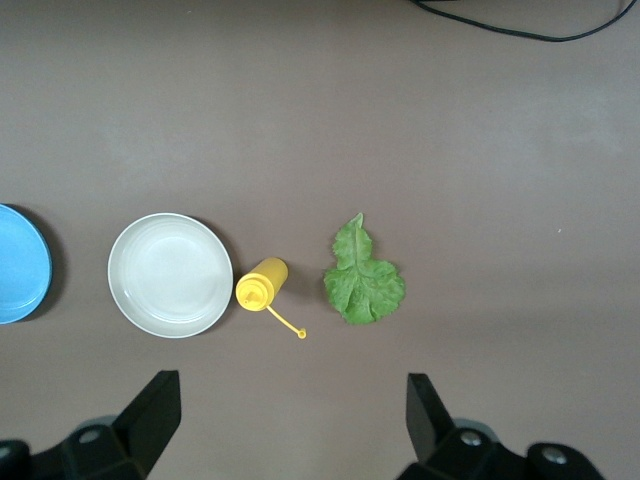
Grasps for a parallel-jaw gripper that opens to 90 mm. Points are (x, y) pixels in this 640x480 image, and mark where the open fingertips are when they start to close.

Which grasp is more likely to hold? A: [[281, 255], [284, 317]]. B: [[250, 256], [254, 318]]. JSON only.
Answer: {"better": "B", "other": "slips"}

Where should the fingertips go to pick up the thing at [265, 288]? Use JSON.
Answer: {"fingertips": [[238, 270], [279, 304]]}

